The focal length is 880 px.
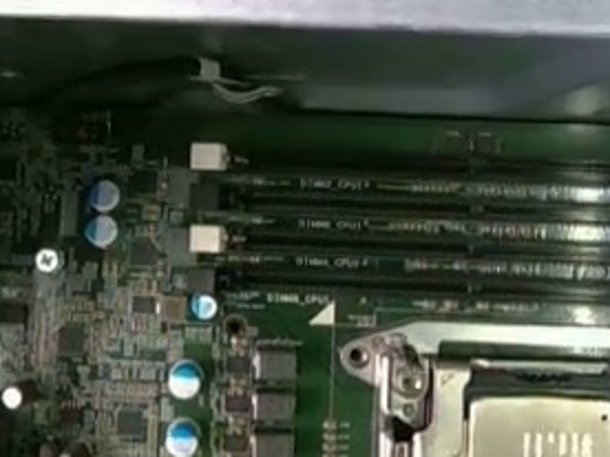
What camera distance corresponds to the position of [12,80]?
0.578 ft

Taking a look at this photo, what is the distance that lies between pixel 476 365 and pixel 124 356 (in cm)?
9.0

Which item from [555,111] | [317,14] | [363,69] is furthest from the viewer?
[555,111]

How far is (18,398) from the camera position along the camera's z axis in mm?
215

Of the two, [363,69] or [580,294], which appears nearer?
[363,69]

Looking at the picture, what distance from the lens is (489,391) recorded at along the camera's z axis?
0.231 m

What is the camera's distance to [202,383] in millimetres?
227

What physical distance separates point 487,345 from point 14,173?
0.132 meters

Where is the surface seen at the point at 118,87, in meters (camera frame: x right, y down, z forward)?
(-0.043, -0.033, 0.197)

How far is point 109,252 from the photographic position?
22.8 cm

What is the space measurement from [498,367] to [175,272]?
3.39 inches

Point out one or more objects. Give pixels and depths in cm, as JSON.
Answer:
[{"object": "cpu cover", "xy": [551, 372], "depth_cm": 23.4}]

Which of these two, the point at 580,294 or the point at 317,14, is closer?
the point at 317,14

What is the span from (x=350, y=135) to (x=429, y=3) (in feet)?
0.488

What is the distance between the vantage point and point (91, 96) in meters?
0.206

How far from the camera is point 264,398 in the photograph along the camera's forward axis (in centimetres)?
22.6

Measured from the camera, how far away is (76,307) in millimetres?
228

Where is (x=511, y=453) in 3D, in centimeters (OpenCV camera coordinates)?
(5.1, 5.6, 23.0)
